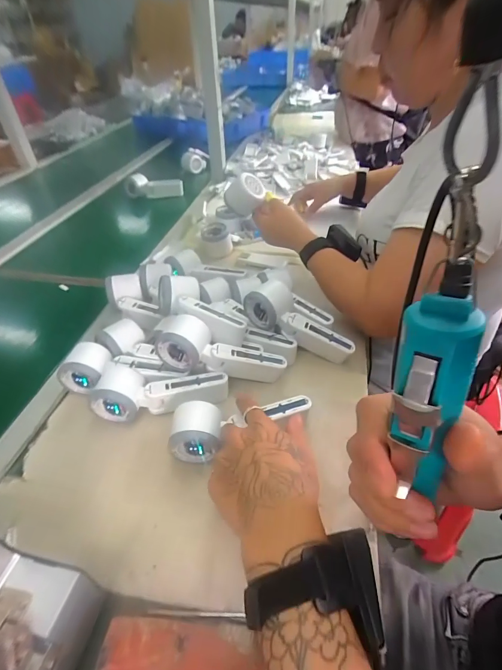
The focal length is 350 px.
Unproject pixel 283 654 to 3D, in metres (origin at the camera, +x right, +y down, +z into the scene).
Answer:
(0.018, 0.177, 0.190)

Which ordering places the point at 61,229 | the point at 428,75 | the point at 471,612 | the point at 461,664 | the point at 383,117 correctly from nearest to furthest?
the point at 461,664, the point at 471,612, the point at 428,75, the point at 61,229, the point at 383,117

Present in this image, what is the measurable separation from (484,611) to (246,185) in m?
0.64

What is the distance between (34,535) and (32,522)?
15mm

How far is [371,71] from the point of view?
4.165 ft

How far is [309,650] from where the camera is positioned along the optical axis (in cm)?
18.7

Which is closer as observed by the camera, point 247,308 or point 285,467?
point 285,467

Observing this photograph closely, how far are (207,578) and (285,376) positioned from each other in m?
0.25

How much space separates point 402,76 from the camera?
47.0 cm

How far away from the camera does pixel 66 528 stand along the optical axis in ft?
1.16

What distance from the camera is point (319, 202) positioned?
2.845 ft

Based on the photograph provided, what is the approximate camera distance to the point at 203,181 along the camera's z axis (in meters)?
1.16

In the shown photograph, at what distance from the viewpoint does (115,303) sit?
570 mm

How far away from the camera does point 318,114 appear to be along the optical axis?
69.56 inches

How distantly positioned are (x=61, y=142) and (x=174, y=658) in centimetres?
170.1

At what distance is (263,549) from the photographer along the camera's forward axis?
23.1cm

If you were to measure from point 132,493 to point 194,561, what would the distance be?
10.1 cm

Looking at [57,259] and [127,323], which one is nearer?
[127,323]

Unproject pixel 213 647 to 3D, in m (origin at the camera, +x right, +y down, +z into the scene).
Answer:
(-0.027, 0.228, 0.251)

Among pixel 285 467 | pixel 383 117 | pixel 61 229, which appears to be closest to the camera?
pixel 285 467

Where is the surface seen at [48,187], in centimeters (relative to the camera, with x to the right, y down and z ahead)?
(-75.4, -55.0, 133.2)

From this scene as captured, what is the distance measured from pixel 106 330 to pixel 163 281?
0.11 m

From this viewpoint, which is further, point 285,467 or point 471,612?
point 471,612
